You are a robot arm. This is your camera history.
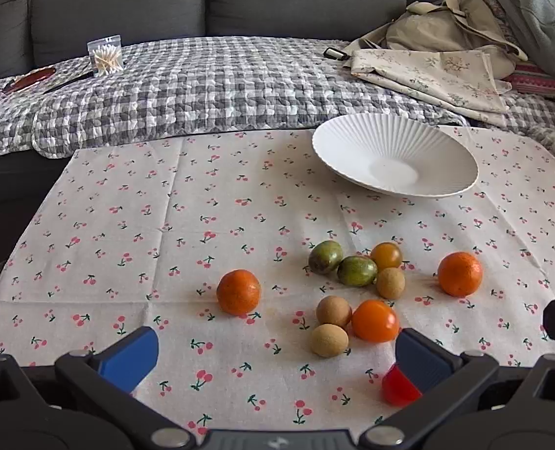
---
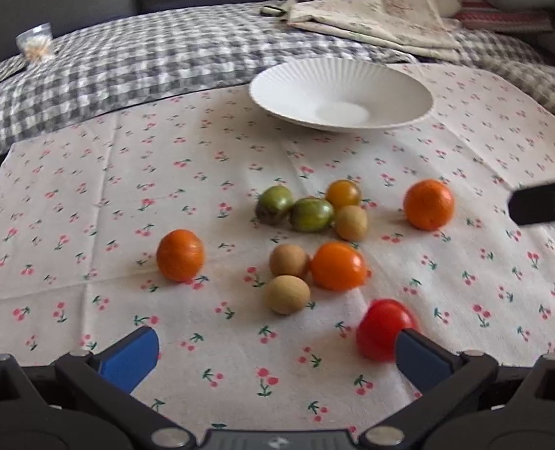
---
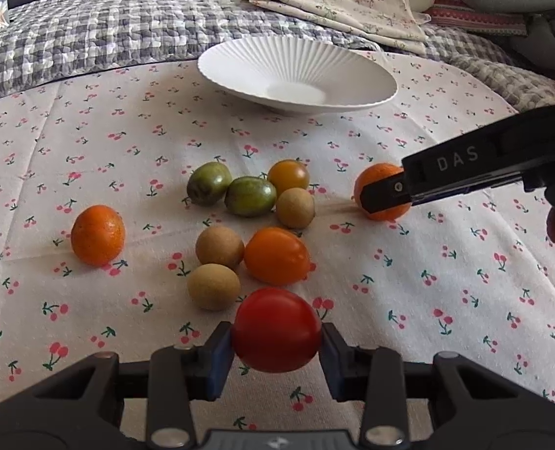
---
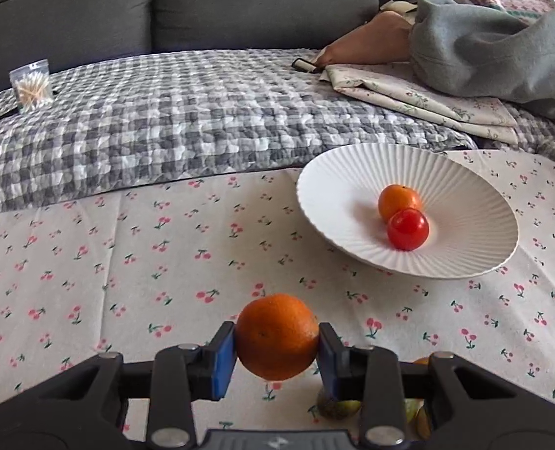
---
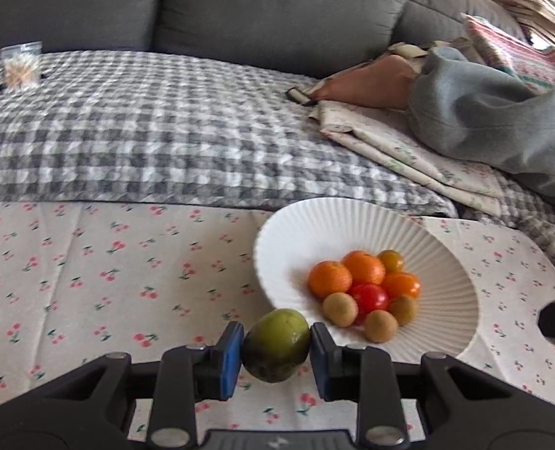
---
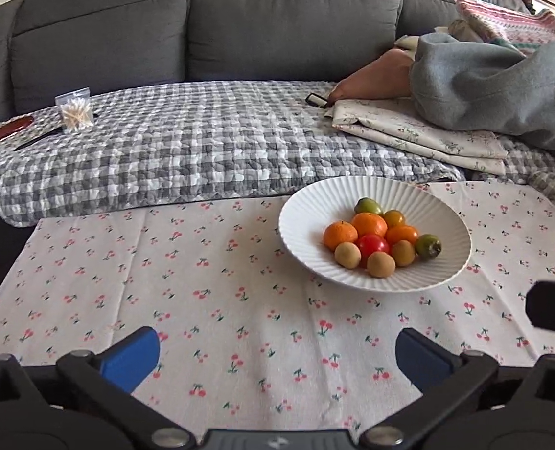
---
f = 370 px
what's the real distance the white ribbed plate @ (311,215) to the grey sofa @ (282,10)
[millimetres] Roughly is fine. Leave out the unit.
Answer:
699
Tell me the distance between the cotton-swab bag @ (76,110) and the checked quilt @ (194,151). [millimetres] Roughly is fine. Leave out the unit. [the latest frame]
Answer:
306
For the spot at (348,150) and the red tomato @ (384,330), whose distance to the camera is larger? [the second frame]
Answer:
spot at (348,150)
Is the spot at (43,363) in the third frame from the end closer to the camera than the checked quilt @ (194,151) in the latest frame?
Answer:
Yes.
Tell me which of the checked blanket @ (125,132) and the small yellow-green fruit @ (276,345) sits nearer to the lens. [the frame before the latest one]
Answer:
small yellow-green fruit
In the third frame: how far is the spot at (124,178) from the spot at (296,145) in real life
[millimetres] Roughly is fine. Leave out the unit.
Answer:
151
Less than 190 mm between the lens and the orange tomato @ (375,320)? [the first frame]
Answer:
No.
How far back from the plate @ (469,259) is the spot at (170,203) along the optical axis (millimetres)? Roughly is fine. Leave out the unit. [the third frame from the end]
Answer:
103
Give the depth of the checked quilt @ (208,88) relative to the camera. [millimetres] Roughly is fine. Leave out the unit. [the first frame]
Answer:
549
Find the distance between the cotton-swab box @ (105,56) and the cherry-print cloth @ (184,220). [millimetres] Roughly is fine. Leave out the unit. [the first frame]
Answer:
483
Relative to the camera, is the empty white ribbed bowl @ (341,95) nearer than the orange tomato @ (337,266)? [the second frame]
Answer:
No.
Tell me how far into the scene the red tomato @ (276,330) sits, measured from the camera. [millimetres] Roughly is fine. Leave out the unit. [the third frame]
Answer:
128
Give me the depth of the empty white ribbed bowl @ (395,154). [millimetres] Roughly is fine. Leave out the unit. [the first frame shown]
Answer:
484
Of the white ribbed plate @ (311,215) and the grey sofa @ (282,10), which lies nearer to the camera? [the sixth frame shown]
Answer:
white ribbed plate
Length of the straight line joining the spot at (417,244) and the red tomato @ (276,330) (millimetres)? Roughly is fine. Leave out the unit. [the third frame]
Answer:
156
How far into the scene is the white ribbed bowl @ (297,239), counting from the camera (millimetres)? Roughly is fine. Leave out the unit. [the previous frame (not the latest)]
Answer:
344
